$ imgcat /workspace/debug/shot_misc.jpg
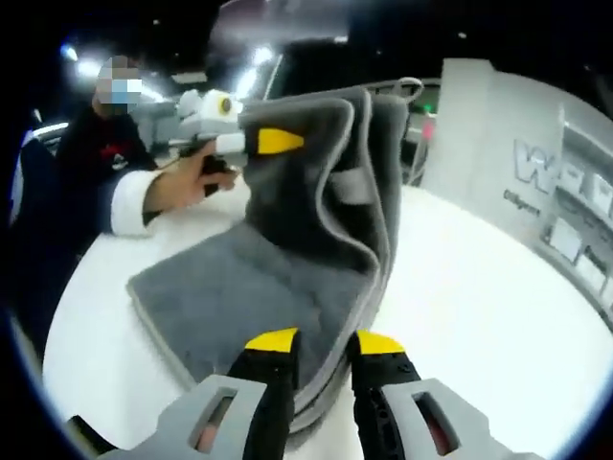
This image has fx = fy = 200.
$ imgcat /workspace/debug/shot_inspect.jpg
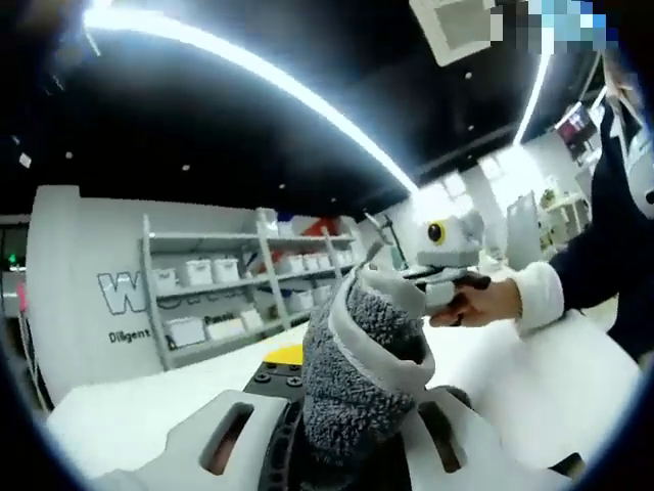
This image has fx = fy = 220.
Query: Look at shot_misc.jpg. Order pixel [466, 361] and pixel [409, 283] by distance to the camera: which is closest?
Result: pixel [466, 361]
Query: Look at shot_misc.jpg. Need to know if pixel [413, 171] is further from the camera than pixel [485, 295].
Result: yes
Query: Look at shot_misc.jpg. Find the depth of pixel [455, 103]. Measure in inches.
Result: approx. 65.2 inches
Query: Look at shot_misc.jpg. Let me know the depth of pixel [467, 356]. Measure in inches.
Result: approx. 4.9 inches
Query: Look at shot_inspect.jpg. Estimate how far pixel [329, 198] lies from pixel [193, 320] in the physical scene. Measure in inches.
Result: approx. 143.2 inches
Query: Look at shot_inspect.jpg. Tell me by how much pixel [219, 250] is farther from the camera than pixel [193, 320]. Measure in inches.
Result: approx. 31.9 inches
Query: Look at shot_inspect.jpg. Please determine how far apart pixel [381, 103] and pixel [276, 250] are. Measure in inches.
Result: approx. 108.8 inches
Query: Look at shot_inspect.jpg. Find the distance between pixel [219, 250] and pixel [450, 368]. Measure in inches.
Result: approx. 113.6 inches
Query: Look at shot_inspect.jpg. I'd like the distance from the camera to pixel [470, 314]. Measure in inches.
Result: approx. 9.2 inches
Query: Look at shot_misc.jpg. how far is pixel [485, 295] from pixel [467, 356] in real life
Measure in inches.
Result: approx. 5.2 inches
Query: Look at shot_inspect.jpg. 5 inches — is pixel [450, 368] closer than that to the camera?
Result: no
